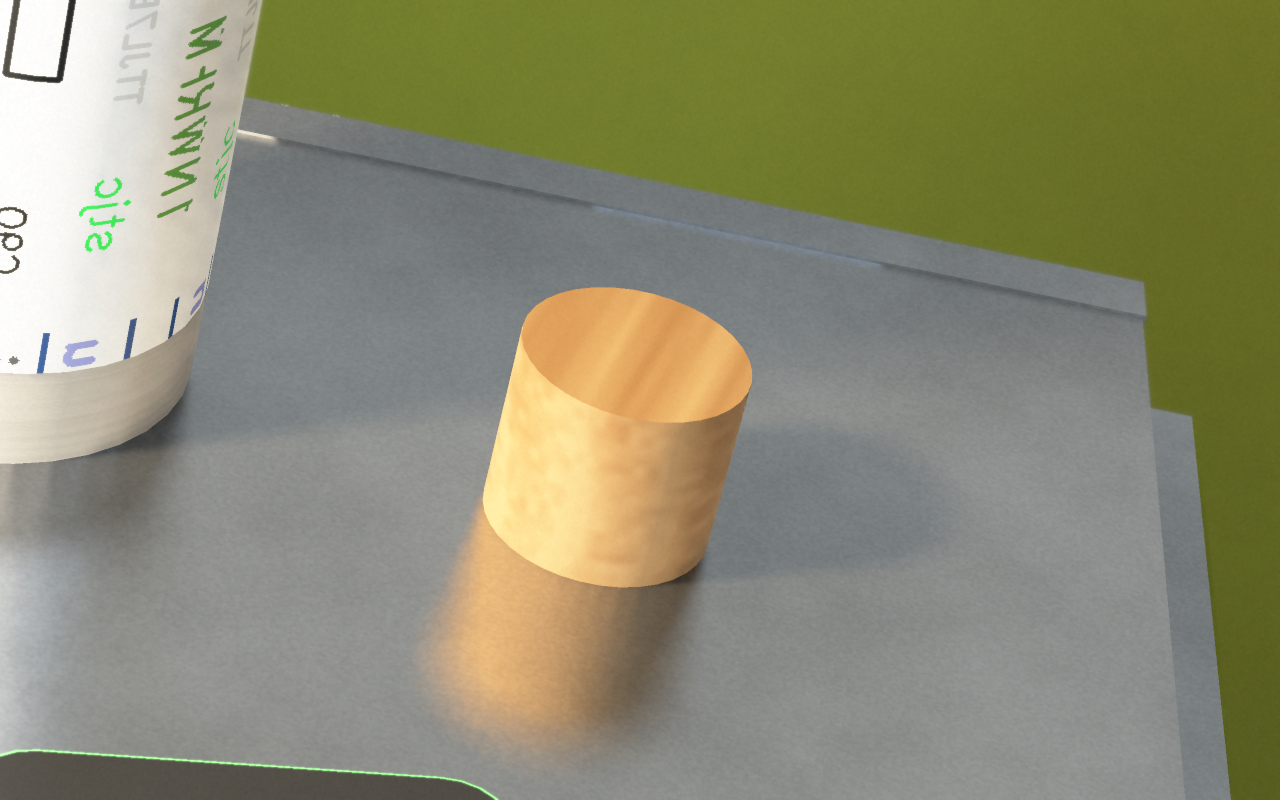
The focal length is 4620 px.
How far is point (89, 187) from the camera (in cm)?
60.3
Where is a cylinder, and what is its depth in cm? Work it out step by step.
Pixel: (616, 436)
Endpoints: (576, 579), (653, 294)
Apparent size = sqrt((653 - 576)^2 + (579 - 294)^2) = 295 px
True size ≈ 4.2 cm
Distance from the camera = focal length * true size / apparent size = 4620 * 4.2 / 295 = 65.8 cm
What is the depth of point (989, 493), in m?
0.671
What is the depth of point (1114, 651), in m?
0.644
